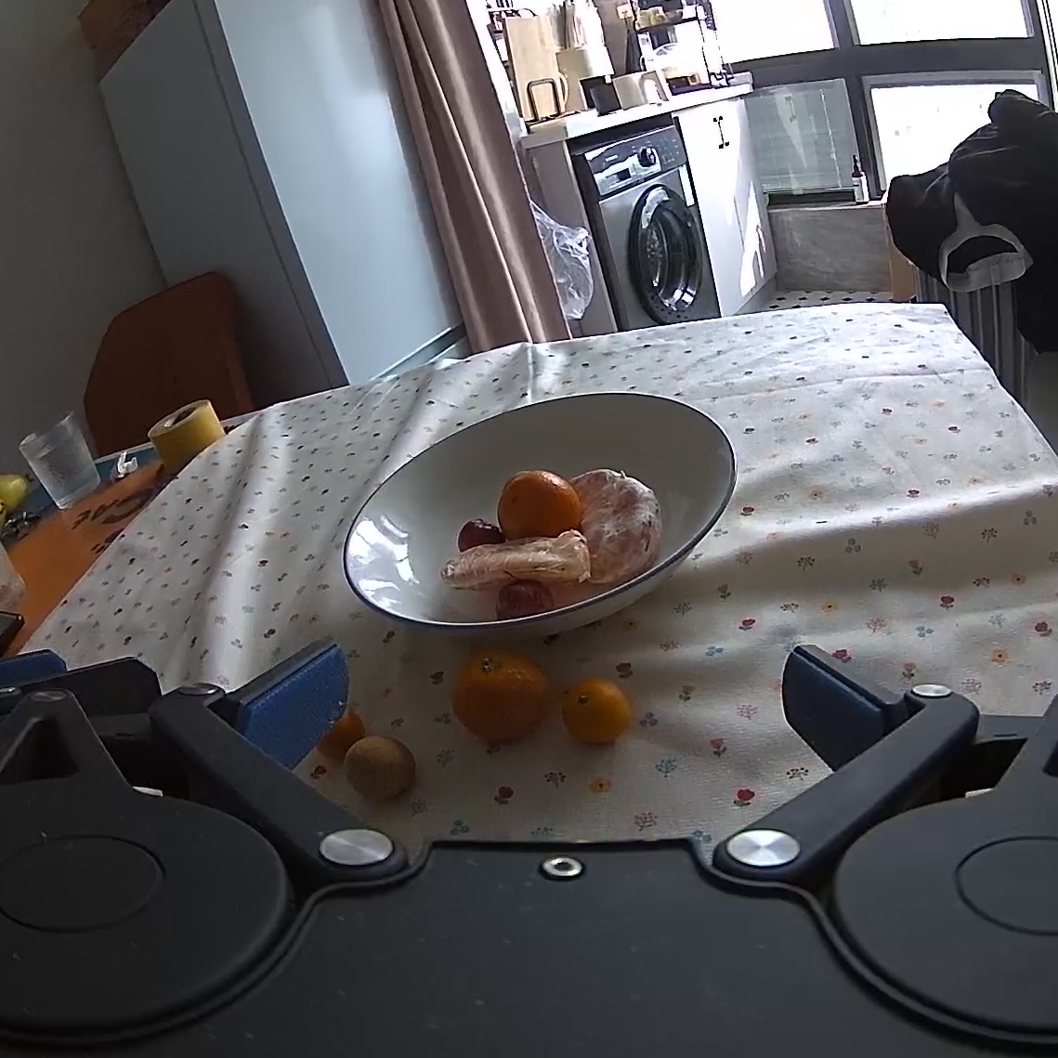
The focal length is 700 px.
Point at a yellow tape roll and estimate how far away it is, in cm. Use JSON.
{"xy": [188, 428], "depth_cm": 65.6}
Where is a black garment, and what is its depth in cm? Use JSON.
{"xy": [1018, 173], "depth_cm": 88.8}
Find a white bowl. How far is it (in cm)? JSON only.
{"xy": [404, 529], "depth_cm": 39.2}
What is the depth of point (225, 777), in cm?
6.6
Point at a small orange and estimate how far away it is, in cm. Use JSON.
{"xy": [497, 692], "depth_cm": 25.5}
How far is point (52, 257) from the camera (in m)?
1.128
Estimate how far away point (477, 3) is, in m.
1.246
